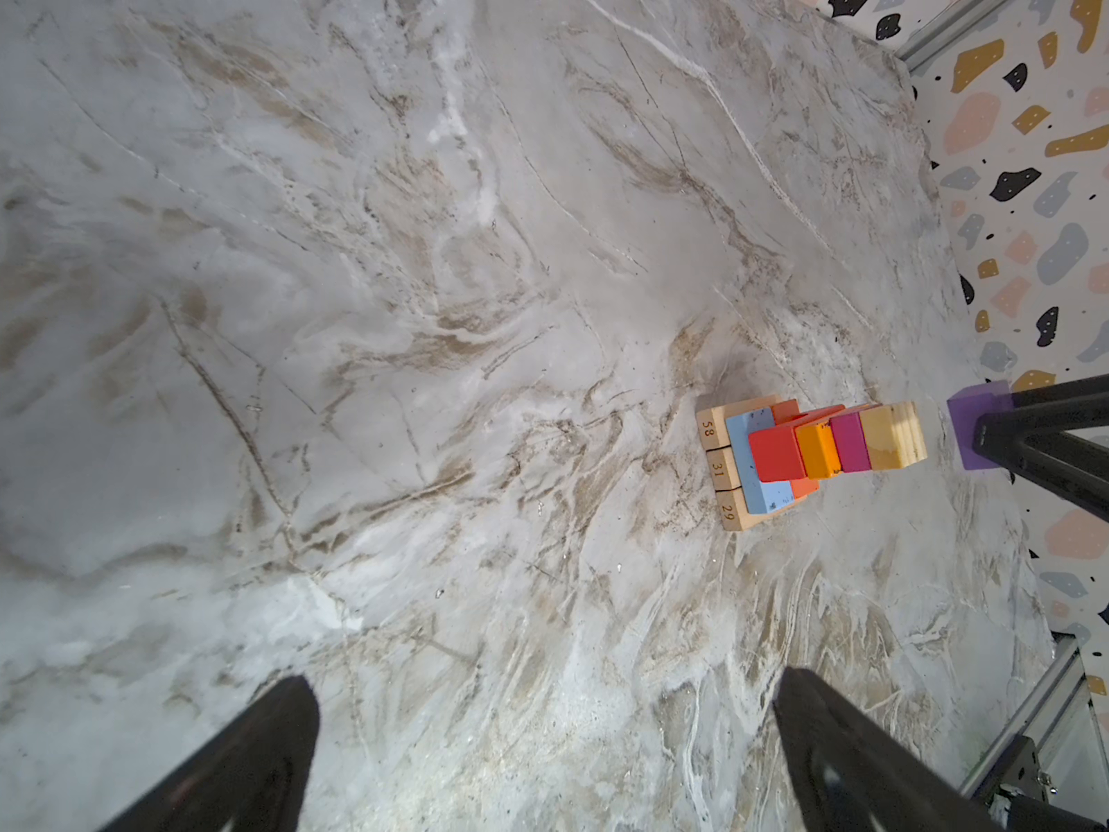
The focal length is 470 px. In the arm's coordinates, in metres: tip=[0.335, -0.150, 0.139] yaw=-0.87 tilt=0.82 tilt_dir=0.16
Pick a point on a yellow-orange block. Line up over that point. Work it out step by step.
Yellow-orange block: at (814, 437)
Spot straight below the gripper: (402, 620)
Gap right in the picture ≈ 0.200 m
Gap up in the picture ≈ 0.082 m
Picture right, in the arm's axes = (cos(yaw), sin(yaw)) = (cos(-0.87), sin(-0.87)) = (0.645, -0.764)
Picture up, in the arm's axes = (-sin(yaw), cos(yaw)) = (0.764, 0.645)
Move = gap right × picture right + gap up × picture up = 0.200 × (0.645, -0.764) + 0.082 × (0.764, 0.645) = (0.192, -0.100) m
Target = tip + move = (0.335, -0.150) + (0.192, -0.100) = (0.527, -0.250) m
Length of the move = √(0.192² + (-0.100)²) = 0.216 m
Lined up to begin with (within 0.02 m)? 0.216 ≥ 0.02, so no
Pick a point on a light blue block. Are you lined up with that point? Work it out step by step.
Light blue block: at (768, 498)
Spot straight below the gripper: (402, 620)
Gap right in the picture ≈ 0.214 m
Gap up in the picture ≈ 0.055 m
Picture right, in the arm's axes = (cos(yaw), sin(yaw)) = (cos(-0.87), sin(-0.87)) = (0.645, -0.764)
Picture up, in the arm's axes = (-sin(yaw), cos(yaw)) = (0.764, 0.645)
Move = gap right × picture right + gap up × picture up = 0.214 × (0.645, -0.764) + 0.055 × (0.764, 0.645) = (0.180, -0.128) m
Target = tip + move = (0.335, -0.150) + (0.180, -0.128) = (0.515, -0.278) m
Length of the move = √(0.180² + (-0.128)²) = 0.221 m
Lined up (within 0.02 m)? 0.221 ≥ 0.02, so no
